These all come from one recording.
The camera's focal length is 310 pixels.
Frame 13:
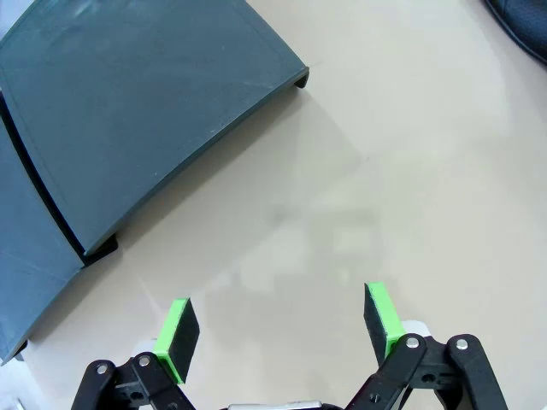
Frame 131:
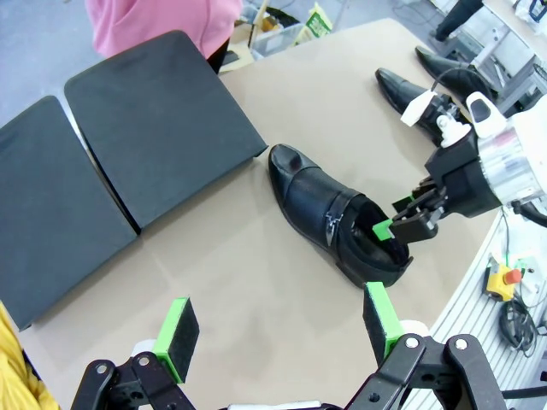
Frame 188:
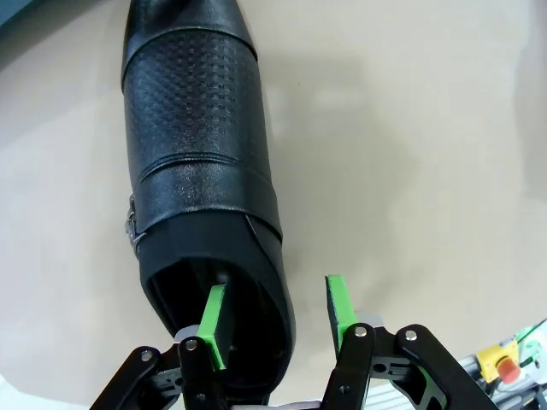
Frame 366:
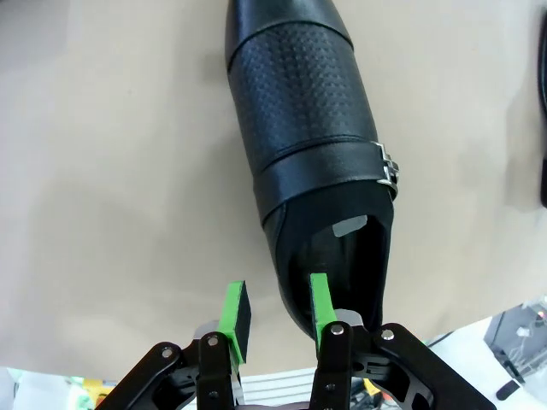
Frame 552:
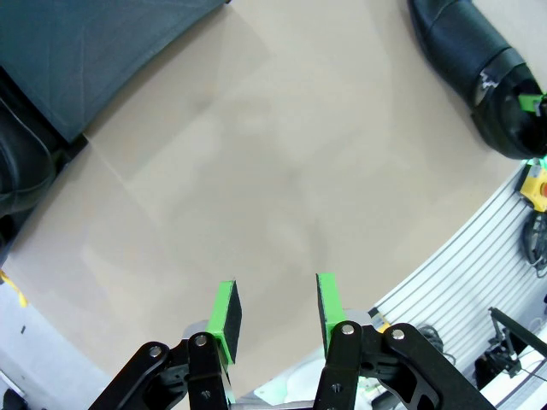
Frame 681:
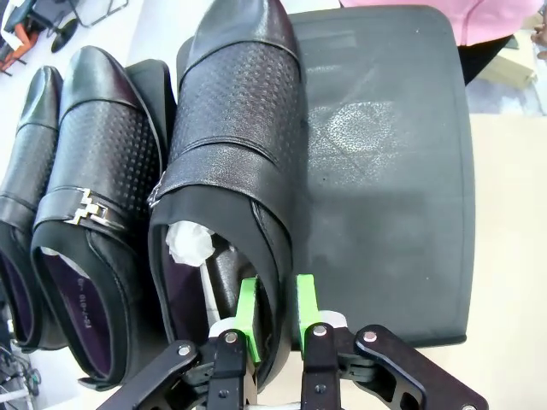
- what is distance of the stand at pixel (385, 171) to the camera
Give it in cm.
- 19.7 cm
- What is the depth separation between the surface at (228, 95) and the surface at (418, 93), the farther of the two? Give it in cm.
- 3.5 cm
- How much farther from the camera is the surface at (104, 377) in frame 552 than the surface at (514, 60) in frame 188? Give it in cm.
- 129.1 cm
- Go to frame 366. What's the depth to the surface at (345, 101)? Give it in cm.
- 15.4 cm
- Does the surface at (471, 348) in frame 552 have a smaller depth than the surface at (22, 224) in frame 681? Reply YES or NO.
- NO
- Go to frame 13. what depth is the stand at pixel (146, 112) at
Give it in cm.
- 19.8 cm
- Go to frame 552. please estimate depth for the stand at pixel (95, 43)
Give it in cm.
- 22.2 cm
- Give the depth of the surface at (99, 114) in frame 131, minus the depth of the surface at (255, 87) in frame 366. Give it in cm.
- 20.2 cm
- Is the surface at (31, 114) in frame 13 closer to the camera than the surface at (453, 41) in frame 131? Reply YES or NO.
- YES
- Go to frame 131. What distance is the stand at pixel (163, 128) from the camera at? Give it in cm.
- 39.5 cm
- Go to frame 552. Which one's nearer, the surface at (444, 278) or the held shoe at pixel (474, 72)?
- the held shoe at pixel (474, 72)
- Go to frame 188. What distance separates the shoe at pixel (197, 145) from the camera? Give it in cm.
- 13.0 cm
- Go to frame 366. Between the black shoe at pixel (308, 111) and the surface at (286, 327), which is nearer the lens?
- the black shoe at pixel (308, 111)
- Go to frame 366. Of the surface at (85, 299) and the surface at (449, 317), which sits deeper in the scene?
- the surface at (449, 317)
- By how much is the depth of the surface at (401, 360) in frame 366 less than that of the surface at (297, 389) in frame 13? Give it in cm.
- 14.8 cm
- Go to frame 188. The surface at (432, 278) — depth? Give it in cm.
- 23.4 cm
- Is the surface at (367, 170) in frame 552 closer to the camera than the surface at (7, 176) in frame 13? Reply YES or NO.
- NO
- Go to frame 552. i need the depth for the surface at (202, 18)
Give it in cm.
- 24.1 cm
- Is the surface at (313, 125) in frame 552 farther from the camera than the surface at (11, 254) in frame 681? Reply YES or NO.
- YES
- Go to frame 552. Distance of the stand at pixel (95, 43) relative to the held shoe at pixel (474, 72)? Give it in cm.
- 38.9 cm
